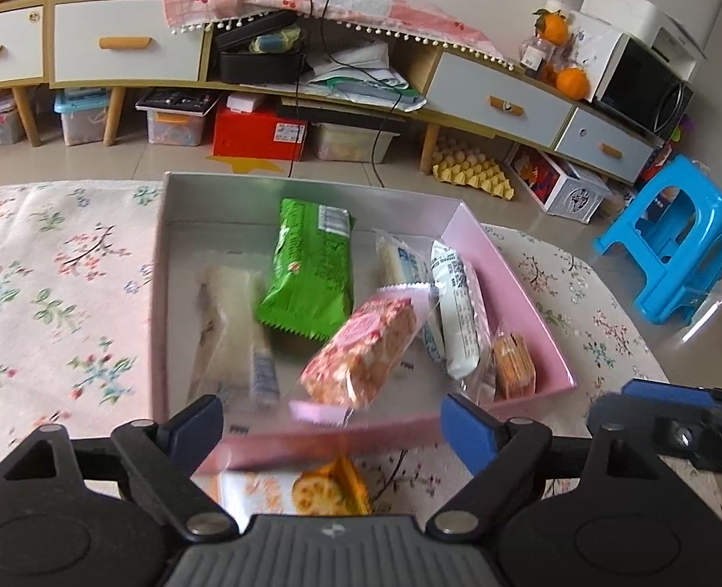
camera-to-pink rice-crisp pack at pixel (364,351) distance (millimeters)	203
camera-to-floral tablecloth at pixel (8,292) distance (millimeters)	205
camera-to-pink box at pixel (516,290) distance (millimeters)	309
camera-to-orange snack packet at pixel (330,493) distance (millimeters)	181
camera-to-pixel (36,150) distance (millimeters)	807
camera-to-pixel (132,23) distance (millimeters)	669
